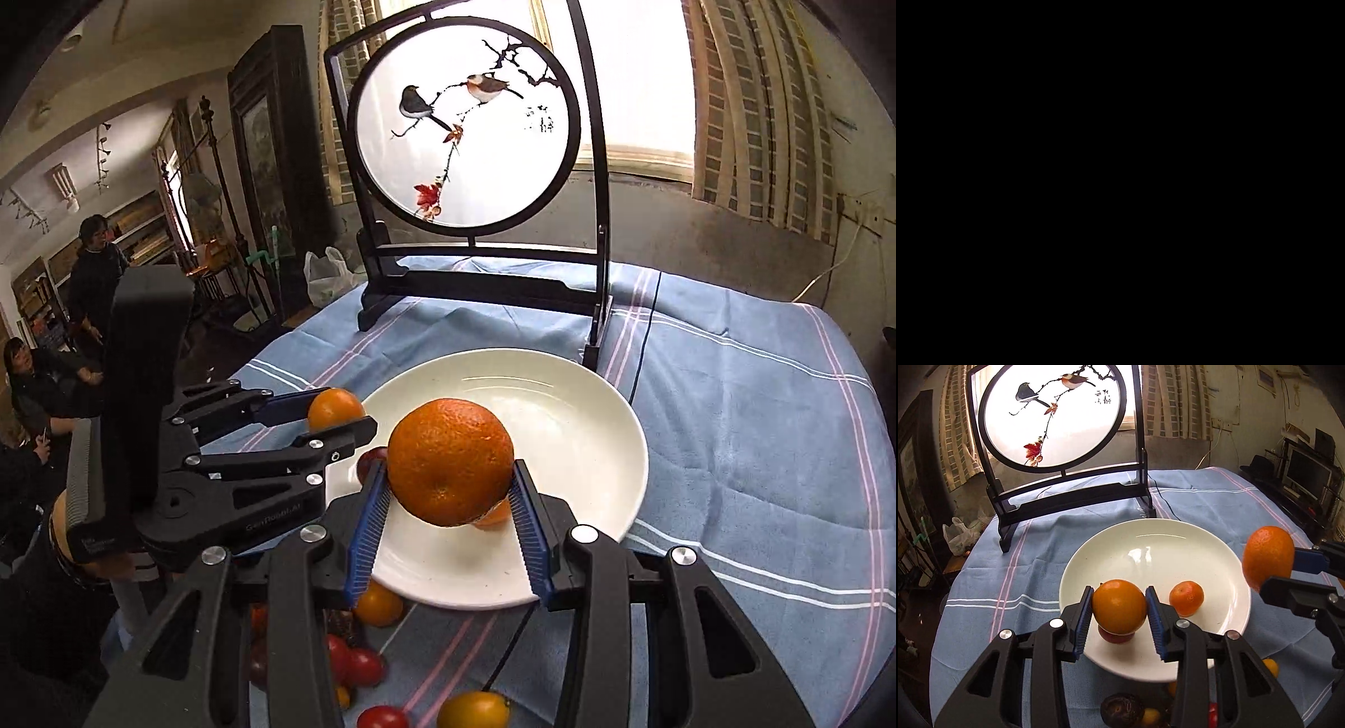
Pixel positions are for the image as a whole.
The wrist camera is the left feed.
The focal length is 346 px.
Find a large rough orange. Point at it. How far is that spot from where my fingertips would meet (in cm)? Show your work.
Where the fingertips would meet: pixel (453, 476), depth: about 12.9 cm
Large rough orange: pixel (451, 460), depth: about 10.3 cm
Forward = object depth - fingertip depth = 10.3 - 12.9 = -2.6 cm
Right of the fingertips: about -0.1 cm
Down from the fingertips: about -1.3 cm
Straight-line distance = sqrt(forward^2 + right^2 + down^2) = sqrt((-2.6)^2 + (-0.1)^2 + (-1.3)^2) = 2.9 cm
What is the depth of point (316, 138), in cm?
120.1
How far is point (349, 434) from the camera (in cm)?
18.0
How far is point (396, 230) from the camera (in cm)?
131.5
